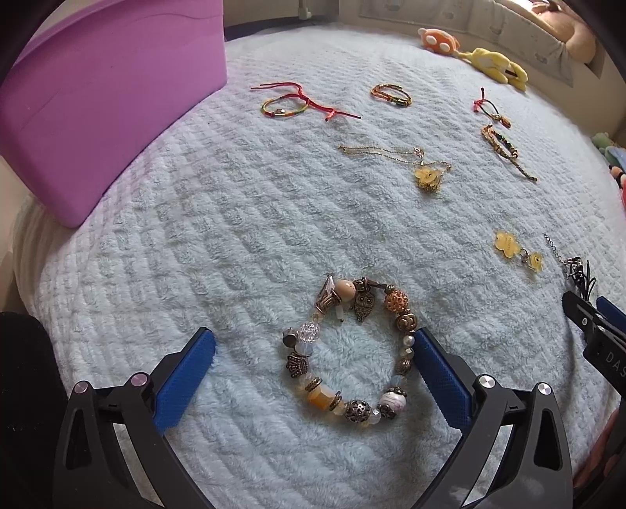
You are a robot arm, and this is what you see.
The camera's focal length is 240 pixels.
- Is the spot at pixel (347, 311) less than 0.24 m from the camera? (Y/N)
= Y
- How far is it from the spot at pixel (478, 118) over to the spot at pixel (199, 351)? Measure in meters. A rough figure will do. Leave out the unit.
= 0.35
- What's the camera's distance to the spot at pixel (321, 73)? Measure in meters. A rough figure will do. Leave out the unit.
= 0.26
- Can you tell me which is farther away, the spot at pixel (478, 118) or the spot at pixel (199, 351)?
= spot at pixel (478, 118)
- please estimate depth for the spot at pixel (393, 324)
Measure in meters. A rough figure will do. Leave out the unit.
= 0.11
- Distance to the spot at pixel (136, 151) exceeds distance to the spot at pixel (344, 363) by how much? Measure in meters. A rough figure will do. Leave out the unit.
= 0.08
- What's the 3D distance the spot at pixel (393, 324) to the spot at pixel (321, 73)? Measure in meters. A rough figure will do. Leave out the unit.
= 0.34
